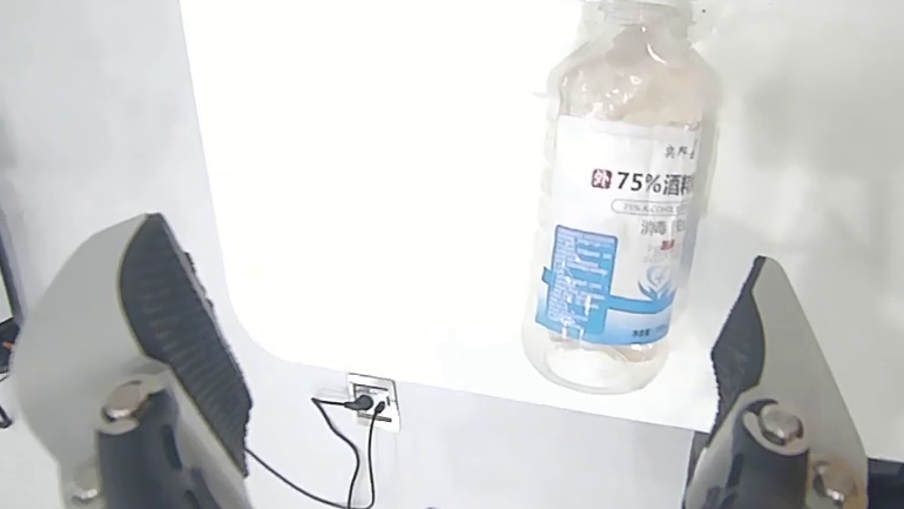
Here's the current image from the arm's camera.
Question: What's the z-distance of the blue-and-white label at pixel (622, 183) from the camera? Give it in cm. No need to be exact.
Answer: 21 centimetres

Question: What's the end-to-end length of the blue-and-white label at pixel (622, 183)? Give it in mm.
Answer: 87 millimetres

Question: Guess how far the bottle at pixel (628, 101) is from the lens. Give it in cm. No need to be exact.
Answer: 21 centimetres

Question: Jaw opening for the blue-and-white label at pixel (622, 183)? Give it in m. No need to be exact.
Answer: 0.05 metres

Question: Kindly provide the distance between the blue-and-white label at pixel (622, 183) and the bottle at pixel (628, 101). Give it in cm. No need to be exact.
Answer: 3 centimetres

